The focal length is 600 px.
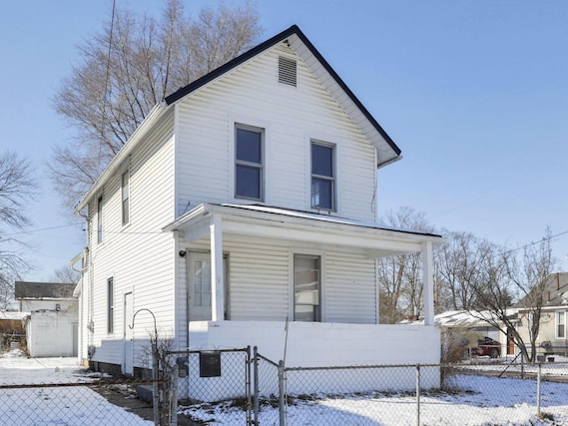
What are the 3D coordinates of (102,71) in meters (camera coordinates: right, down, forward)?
(-7.75, -6.04, 25.62)

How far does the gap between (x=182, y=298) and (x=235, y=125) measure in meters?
3.93

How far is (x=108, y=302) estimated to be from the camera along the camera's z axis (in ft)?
55.5

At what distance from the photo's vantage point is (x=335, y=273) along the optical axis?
45.6 ft

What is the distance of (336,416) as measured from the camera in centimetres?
894

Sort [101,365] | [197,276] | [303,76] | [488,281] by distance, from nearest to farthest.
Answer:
[197,276], [303,76], [101,365], [488,281]

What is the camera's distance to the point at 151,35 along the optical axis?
2598 cm

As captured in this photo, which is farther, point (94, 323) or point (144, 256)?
point (94, 323)

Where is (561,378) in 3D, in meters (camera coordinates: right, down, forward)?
(7.32, 4.37, 16.01)

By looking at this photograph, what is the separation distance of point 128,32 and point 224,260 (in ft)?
55.7

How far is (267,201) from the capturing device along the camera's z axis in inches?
516

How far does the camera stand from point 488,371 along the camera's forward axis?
730 inches

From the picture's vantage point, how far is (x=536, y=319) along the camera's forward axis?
24096mm

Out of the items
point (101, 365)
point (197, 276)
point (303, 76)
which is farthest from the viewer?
point (101, 365)

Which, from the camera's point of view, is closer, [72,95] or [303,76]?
[303,76]

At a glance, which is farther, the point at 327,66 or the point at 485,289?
the point at 485,289

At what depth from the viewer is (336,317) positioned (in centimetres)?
1380

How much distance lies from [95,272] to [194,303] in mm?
7937

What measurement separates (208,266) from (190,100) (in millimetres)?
3441

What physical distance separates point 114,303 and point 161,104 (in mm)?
6590

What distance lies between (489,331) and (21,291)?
4234 centimetres

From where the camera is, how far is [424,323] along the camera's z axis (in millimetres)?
13188

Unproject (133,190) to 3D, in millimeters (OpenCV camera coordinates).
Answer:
(-3683, -561, 14690)
